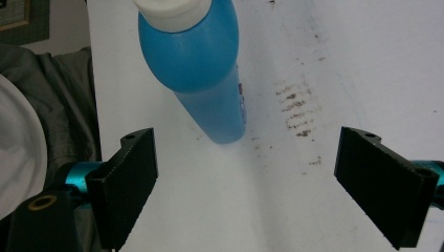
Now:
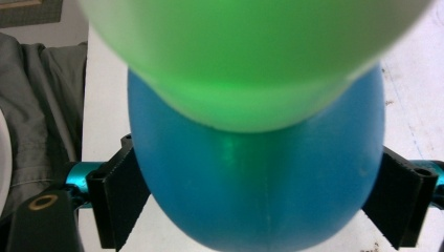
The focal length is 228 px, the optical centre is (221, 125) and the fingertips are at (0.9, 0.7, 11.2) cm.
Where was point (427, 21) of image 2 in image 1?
out of view
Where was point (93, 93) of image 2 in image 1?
[101, 84]
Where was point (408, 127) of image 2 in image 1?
[337, 74]
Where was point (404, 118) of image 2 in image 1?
[333, 68]
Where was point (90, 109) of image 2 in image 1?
[100, 94]
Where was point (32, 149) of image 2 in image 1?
[60, 132]
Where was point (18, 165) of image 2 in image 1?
[51, 144]
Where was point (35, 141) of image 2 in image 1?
[60, 126]
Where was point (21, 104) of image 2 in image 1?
[45, 100]
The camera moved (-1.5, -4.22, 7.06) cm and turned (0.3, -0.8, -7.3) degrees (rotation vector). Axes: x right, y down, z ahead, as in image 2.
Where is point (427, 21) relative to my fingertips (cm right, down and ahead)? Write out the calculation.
Same point in image 1: out of view, so can't triangulate
Estimated depth ≈ 21.9 cm
Right of the camera = (x - centre x) × depth / focal length = (427 - 221) × 21.9 / 228 = 19.8 cm
Down from the camera = (y - centre y) × depth / focal length = (21 - 125) × 21.9 / 228 = -10.0 cm
From the fingertips = (right, down, depth) - fingertips = (19.8, -10.0, 21.9) - (0.9, 0.7, 11.2) = (18.9, -10.7, 10.7) cm
Is that point where the fingertips would close? no
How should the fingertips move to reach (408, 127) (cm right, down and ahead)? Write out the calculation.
Same point in image 1: (337, 74)
Lens distortion: small
With the camera's turn undone = (337, 74) rotated by (-0.3, 0.8, 7.3) degrees = (346, 90)
Parallax in x = 346 - 408 = -62 px
Pixels from centre = 346 - 221 = 125 px
Depth = (focal length × move right - pixels from centre × move ahead) / parallax = (228 × (-1.5) - 125 × 7.06) / (-62) = (-342 - 882.5) / (-62) = -1224.5 / (-62) = 19.8 cm
Right of the camera = (x - centre x) × depth / focal length = (408 - 221) × 19.8 / 228 = 16.2 cm
Down from the camera = (y - centre y) × depth / focal length = (127 - 125) × 19.8 / 228 = 0.2 cm
From the fingertips = (right, down, depth) - fingertips = (16.2, 0.2, 19.8) - (0.9, 0.7, 11.2) = (15.3, -0.5, 8.6) cm
Is that point where the fingertips would close? no
